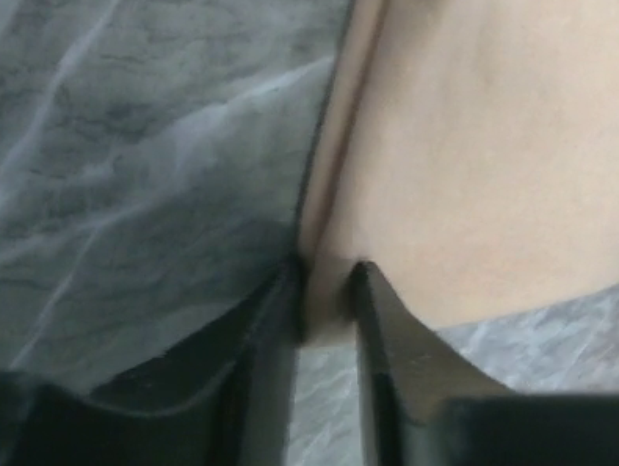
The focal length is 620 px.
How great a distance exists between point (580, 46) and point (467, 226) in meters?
0.06

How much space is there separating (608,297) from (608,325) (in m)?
0.03

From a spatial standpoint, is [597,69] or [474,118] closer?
[474,118]

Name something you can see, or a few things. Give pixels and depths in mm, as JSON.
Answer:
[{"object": "tan t-shirt", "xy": [557, 87], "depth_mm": 169}]

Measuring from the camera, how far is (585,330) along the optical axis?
29.6 centimetres

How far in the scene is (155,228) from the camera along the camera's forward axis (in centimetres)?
12.5

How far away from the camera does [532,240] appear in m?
0.20

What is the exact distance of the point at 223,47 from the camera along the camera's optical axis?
0.12 meters

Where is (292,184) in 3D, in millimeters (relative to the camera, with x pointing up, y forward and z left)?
(11, 141, 4)

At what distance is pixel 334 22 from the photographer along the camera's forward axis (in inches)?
4.96

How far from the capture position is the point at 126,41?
0.341ft

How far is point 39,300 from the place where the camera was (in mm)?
118

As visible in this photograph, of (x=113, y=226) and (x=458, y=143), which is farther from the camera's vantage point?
(x=458, y=143)

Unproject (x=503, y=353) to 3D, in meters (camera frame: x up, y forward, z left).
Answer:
(-0.050, 0.252, -0.081)

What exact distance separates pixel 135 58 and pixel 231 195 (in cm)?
3.7

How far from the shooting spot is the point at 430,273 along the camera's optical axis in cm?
17.7

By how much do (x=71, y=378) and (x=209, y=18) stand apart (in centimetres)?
7.8
